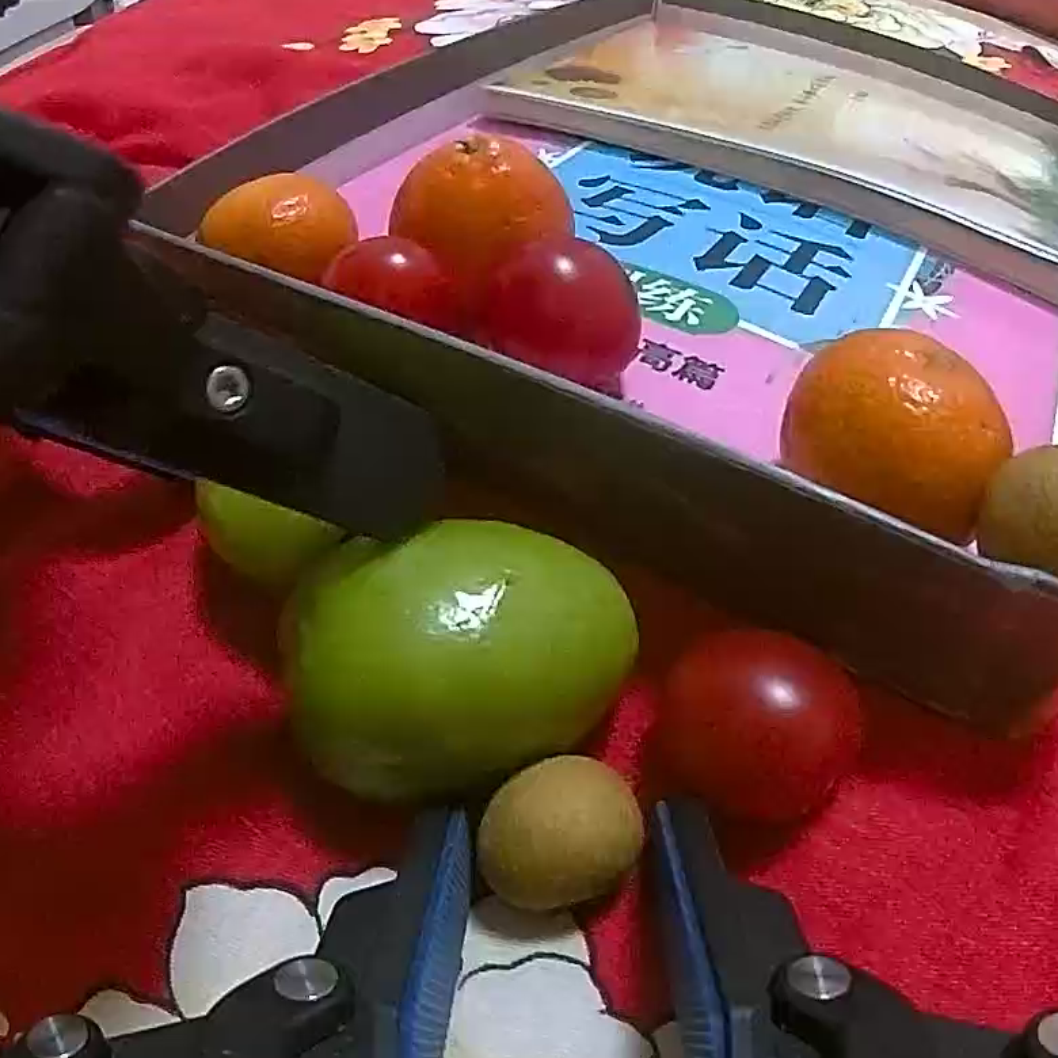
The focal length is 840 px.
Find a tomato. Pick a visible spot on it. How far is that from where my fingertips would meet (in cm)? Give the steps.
Where the fingertips would meet: at (573, 834), depth ≈ 12.9 cm
Tomato: at (760, 723), depth ≈ 11.4 cm
Forward = object depth - fingertip depth = 11.4 - 12.9 = -1.5 cm
Right of the fingertips ≈ 2.6 cm
Down from the fingertips ≈ -2.0 cm
Distance = √(forward² + right² + down²) = √((-1.5)² + 2.6² + (-2.0)²) = 3.6 cm
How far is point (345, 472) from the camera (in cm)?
10.6
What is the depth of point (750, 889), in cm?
9.4
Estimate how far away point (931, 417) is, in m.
0.121
